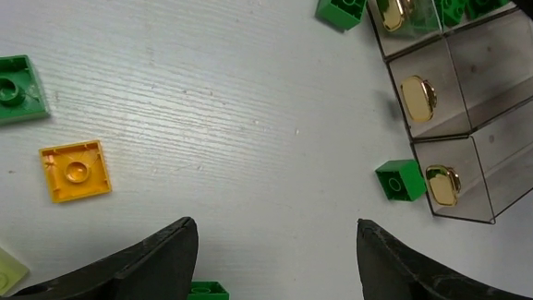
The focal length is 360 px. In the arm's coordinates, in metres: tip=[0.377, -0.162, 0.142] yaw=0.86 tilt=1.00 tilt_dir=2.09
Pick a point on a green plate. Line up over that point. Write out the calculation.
Green plate: pixel (18, 89)
Where the gripper would land: (202, 214)
Gap right in the picture ≈ -0.108 m
Gap up in the picture ≈ 0.072 m
Picture right, in the arm's axes = (cos(yaw), sin(yaw)) = (cos(0.86), sin(0.86)) = (0.652, 0.758)
Picture up, in the arm's axes = (-sin(yaw), cos(yaw)) = (-0.758, 0.652)
Move = gap right × picture right + gap up × picture up = -0.108 × (0.652, 0.758) + 0.072 × (-0.758, 0.652) = (-0.125, -0.035) m
New position = tip + move = (0.377, -0.162) + (-0.125, -0.035) = (0.252, -0.197) m
Length of the move = √((-0.125)² + (-0.035)²) = 0.130 m
Lined up already (within 0.02 m)? 0.130 ≥ 0.02, so no
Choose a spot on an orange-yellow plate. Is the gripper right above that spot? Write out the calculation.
Orange-yellow plate: pixel (75, 170)
Where the gripper would land: (202, 214)
Gap right in the picture ≈ -0.080 m
Gap up in the picture ≈ 0.029 m
Picture right, in the arm's axes = (cos(yaw), sin(yaw)) = (cos(0.86), sin(0.86)) = (0.652, 0.758)
Picture up, in the arm's axes = (-sin(yaw), cos(yaw)) = (-0.758, 0.652)
Move = gap right × picture right + gap up × picture up = -0.080 × (0.652, 0.758) + 0.029 × (-0.758, 0.652) = (-0.074, -0.042) m
New position = tip + move = (0.377, -0.162) + (-0.074, -0.042) = (0.303, -0.204) m
Length of the move = √((-0.074)² + (-0.042)²) = 0.085 m
Lined up (within 0.02 m)? 0.085 ≥ 0.02, so no
